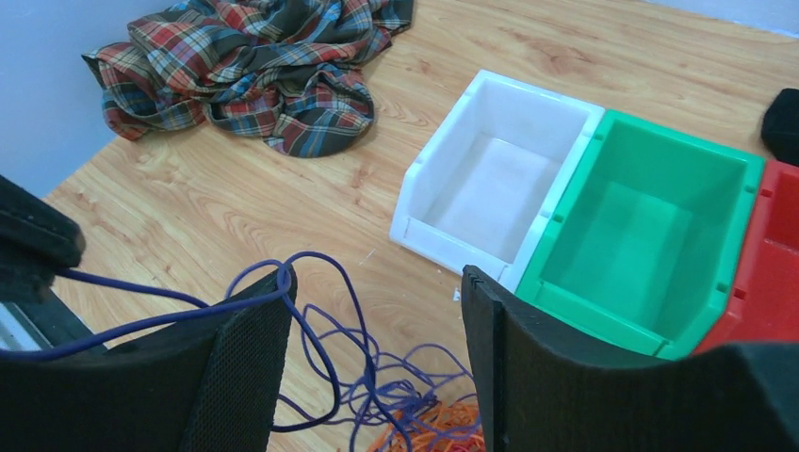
(1) In this image, is the plaid shirt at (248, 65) less than 90 centimeters from the tips of the fingers?
Solution: yep
